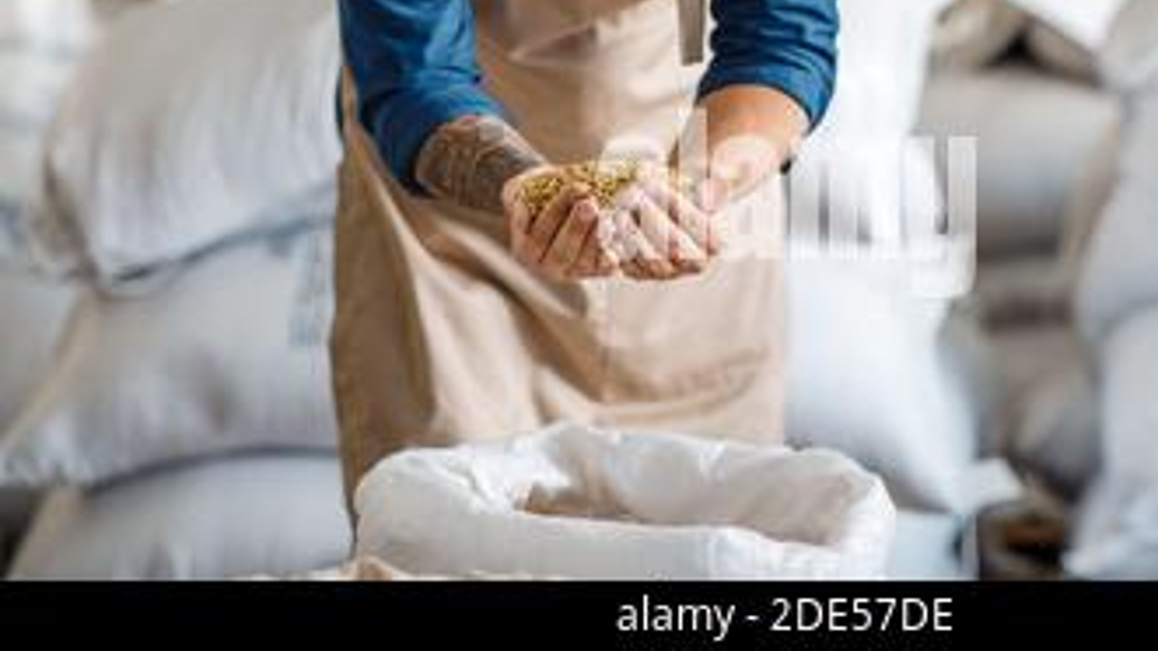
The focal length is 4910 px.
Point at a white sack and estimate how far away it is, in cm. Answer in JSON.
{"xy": [624, 512], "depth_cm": 467.4}
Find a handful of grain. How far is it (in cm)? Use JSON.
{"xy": [592, 180], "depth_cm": 447.7}
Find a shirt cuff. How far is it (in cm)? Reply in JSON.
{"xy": [421, 124], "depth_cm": 463.4}
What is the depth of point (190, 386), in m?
5.677
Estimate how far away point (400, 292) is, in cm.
488.6
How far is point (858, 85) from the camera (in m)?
5.940
